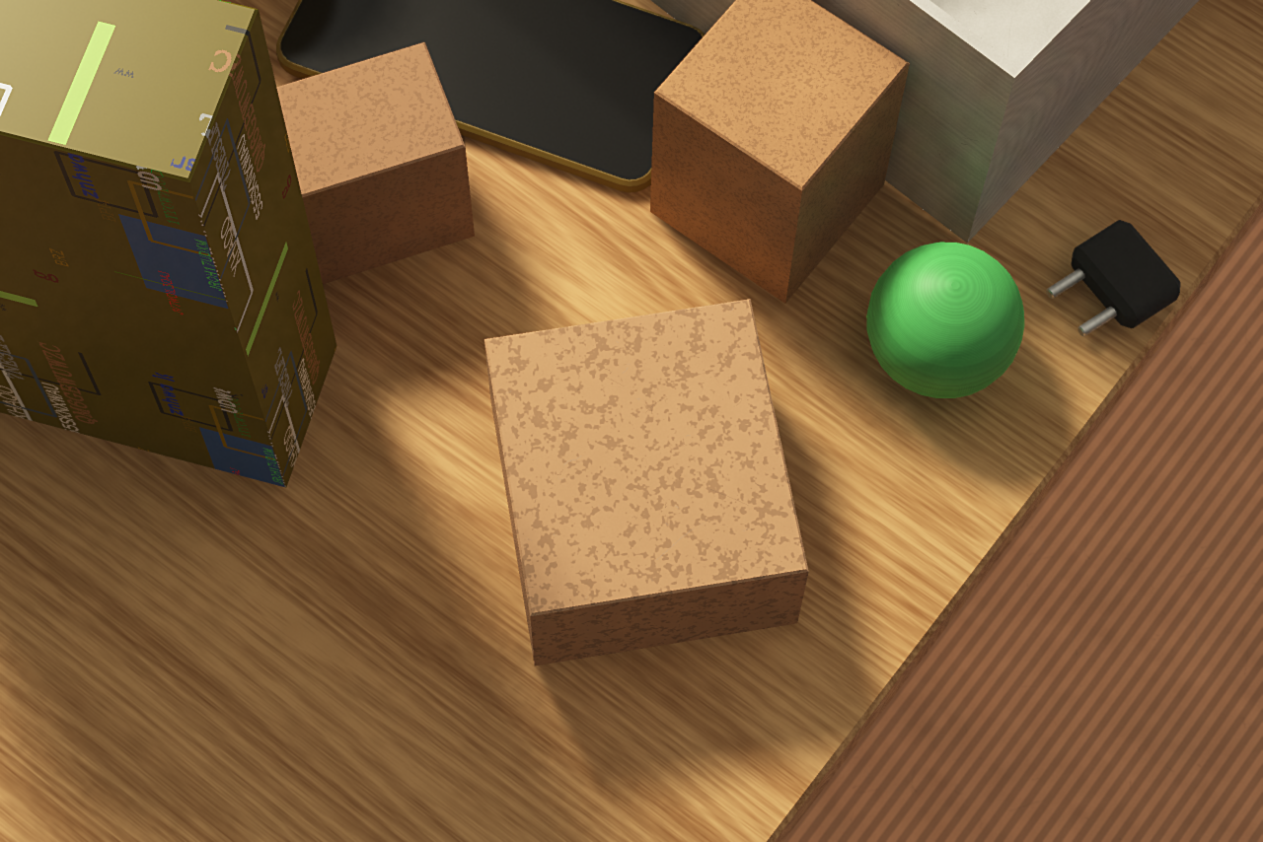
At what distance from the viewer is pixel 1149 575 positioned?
6.023 ft

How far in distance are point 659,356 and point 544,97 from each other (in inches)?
5.77

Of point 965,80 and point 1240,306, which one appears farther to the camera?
point 1240,306

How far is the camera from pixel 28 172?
0.717 metres

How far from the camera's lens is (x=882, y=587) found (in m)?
0.892

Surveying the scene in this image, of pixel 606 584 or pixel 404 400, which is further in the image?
pixel 404 400

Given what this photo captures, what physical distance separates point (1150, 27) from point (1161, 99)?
3.4 centimetres

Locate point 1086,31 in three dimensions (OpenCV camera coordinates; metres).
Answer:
(0.160, -0.137, 0.875)

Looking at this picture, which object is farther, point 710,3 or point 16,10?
point 710,3

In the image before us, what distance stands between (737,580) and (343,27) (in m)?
0.290

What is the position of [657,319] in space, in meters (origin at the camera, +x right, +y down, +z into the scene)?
(0.009, -0.035, 0.872)

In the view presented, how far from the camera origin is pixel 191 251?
0.737 metres

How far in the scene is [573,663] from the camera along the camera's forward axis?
879 mm

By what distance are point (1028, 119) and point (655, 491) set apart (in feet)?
0.636

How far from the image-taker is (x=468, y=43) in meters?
0.971

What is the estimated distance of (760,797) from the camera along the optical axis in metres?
0.861

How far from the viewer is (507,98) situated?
961 mm
